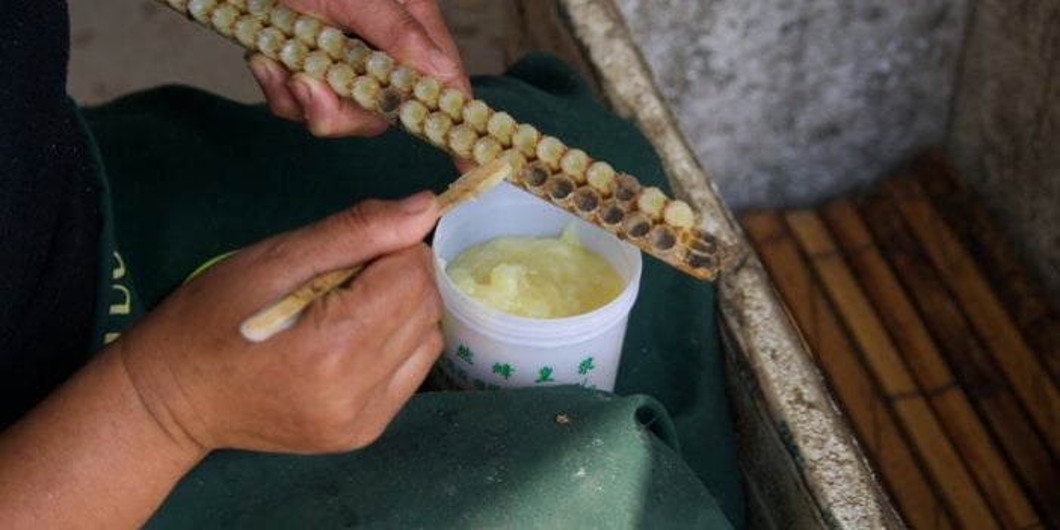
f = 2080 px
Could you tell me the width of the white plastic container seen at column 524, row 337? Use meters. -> Probably around 0.086 m.
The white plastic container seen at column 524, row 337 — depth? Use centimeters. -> I'd say 78.4 cm.
